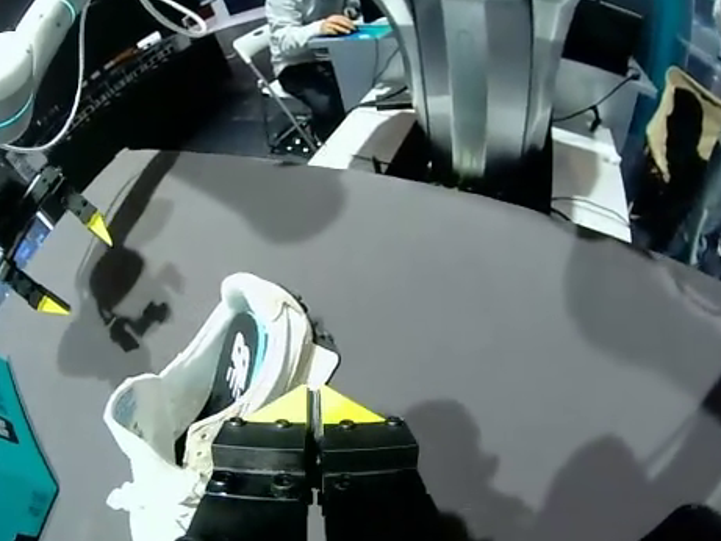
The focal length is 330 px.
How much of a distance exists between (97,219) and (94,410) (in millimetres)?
252

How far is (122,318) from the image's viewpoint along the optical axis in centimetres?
37.5

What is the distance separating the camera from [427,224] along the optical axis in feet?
1.235

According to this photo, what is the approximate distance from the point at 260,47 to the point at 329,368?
5.633 ft

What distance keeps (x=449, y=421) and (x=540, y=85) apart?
63.1cm

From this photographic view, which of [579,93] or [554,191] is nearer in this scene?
[554,191]

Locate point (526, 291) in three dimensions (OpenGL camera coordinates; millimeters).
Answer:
(168, -21, -305)

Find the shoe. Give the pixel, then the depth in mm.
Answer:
(215,394), 254 mm

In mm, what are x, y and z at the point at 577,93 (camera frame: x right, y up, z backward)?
(671, 525, -732)

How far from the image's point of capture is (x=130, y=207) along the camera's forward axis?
534mm

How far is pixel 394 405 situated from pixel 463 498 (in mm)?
104

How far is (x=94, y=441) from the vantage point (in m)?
0.270

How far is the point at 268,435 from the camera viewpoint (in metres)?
0.078

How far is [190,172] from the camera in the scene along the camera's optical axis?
54.8 centimetres

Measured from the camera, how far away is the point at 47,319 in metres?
0.406

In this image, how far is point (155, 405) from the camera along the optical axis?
0.207 meters

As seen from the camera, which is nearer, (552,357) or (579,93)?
(552,357)

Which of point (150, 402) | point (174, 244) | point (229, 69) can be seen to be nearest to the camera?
point (150, 402)
